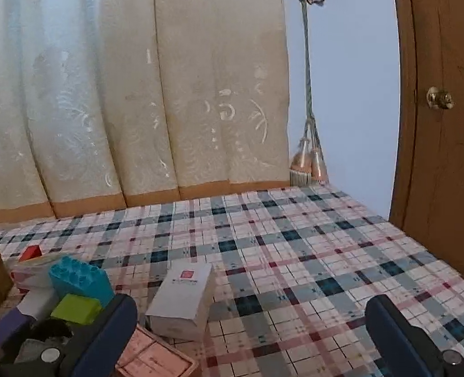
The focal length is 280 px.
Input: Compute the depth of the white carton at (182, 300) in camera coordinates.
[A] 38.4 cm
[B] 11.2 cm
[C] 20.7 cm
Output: [C] 20.7 cm
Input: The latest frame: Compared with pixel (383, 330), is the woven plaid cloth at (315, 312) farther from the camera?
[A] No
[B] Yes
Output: [B] Yes
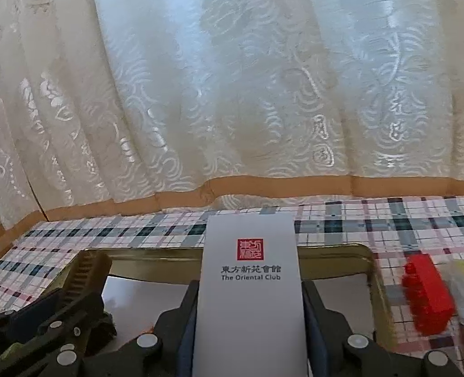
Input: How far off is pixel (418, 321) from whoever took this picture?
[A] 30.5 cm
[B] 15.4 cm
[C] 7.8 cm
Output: [B] 15.4 cm
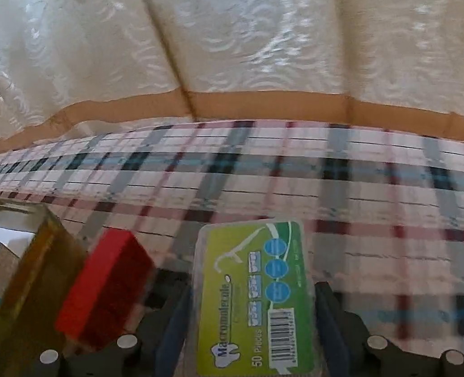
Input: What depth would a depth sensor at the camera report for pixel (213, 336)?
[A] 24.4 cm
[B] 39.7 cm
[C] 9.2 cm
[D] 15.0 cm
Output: [C] 9.2 cm
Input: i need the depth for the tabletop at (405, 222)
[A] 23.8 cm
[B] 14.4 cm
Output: [B] 14.4 cm
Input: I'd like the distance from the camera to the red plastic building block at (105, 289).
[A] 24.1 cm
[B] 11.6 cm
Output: [B] 11.6 cm
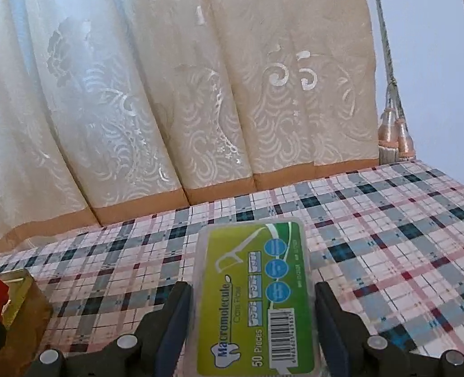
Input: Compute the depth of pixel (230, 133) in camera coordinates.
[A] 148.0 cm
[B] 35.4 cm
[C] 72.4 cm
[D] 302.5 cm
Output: [B] 35.4 cm
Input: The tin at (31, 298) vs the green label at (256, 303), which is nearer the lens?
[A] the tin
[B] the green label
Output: [B] the green label
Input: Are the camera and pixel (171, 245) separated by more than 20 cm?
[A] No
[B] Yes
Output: [B] Yes
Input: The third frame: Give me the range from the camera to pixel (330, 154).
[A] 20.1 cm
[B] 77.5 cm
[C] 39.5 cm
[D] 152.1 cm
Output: [A] 20.1 cm
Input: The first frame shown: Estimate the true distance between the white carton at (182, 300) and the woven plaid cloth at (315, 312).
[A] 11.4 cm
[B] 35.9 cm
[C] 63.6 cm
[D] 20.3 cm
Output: [A] 11.4 cm
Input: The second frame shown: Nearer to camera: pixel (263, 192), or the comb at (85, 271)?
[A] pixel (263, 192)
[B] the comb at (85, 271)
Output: [B] the comb at (85, 271)
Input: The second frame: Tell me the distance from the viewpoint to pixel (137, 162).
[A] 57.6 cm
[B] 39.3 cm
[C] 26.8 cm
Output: [B] 39.3 cm
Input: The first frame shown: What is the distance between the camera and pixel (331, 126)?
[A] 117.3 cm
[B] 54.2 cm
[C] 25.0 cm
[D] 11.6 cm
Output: [B] 54.2 cm
